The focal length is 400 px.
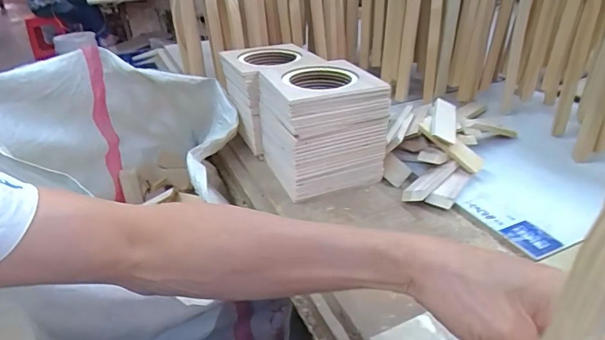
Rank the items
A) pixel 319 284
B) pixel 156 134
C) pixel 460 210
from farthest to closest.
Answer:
pixel 156 134 > pixel 460 210 > pixel 319 284

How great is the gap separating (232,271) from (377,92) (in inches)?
10.69

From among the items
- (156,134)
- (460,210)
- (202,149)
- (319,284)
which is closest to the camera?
(319,284)

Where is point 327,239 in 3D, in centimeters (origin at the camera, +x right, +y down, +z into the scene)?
(1.7, 4.7, 26.9)

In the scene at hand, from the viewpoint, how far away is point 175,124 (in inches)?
28.49

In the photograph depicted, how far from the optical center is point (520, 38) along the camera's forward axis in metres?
0.64

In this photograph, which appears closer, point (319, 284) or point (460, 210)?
point (319, 284)

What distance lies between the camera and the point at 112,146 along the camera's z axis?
703mm

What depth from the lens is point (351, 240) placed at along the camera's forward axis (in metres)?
0.26

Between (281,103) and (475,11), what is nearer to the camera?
(281,103)

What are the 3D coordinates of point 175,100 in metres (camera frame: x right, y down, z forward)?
(-0.220, -0.120, 0.682)

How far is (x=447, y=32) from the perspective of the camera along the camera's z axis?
606mm

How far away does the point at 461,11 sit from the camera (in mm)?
607

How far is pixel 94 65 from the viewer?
624 mm

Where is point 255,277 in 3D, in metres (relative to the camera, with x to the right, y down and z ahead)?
(-0.033, 0.077, 0.283)

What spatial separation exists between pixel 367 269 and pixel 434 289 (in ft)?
0.15

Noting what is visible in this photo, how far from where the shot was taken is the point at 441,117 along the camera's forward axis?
54.8 cm

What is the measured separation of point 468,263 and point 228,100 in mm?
517

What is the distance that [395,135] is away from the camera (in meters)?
0.51

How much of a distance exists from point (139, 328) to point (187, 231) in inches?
8.49

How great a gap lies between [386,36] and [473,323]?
66.2 cm

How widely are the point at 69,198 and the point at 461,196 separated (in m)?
0.40

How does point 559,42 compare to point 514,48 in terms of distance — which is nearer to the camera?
point 559,42
